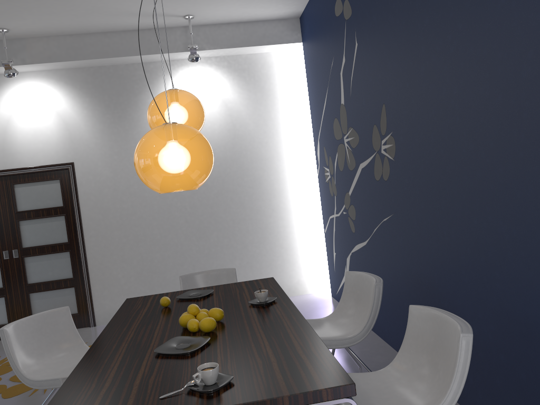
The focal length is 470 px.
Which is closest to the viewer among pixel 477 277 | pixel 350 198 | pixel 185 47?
pixel 477 277

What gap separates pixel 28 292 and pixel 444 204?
5087mm

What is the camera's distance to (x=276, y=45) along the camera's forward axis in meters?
5.80

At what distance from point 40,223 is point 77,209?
0.49 meters

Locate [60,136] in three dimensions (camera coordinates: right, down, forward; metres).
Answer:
(-2.57, -0.80, 5.73)

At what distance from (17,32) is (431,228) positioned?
4.86 meters

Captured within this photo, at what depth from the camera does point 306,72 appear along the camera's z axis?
577 cm

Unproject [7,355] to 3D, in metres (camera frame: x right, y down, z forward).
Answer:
(-1.67, 0.97, 2.97)

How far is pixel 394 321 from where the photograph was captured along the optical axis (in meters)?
3.87

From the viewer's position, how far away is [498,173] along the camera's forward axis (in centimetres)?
225

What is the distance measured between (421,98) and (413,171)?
50 centimetres

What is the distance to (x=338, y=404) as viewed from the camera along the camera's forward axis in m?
2.16

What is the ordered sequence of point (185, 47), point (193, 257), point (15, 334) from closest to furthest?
1. point (15, 334)
2. point (185, 47)
3. point (193, 257)

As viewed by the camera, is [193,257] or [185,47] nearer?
[185,47]

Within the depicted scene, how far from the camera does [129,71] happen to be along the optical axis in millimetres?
5822

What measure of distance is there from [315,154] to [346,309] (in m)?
2.82

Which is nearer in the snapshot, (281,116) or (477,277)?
(477,277)

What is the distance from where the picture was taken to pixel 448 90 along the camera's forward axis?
260 cm

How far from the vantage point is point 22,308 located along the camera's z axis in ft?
18.8

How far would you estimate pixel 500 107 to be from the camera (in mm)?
2176

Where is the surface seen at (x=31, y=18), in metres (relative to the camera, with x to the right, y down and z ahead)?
(-2.47, -1.90, 4.84)

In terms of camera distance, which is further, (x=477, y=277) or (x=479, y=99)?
(x=477, y=277)

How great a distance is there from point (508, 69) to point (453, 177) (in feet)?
2.41
